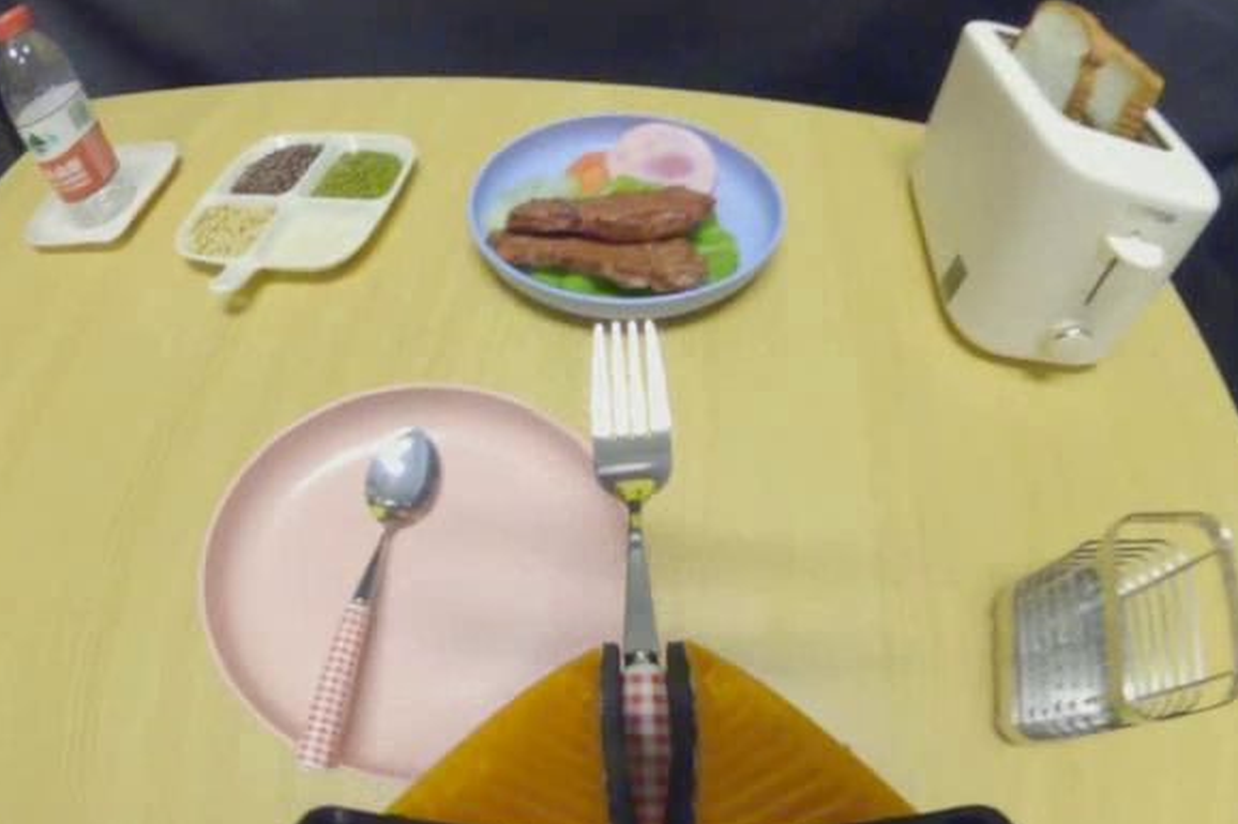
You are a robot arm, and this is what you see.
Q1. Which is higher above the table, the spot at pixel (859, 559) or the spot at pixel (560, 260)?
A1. the spot at pixel (560, 260)

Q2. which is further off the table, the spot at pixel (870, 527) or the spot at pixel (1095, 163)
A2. the spot at pixel (1095, 163)

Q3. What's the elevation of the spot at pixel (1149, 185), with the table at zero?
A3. 18 centimetres

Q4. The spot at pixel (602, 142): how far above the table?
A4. 2 centimetres

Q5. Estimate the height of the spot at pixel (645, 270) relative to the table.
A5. 4 centimetres

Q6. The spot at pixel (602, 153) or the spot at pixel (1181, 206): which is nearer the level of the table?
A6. the spot at pixel (602, 153)

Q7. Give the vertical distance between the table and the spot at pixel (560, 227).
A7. 3 centimetres

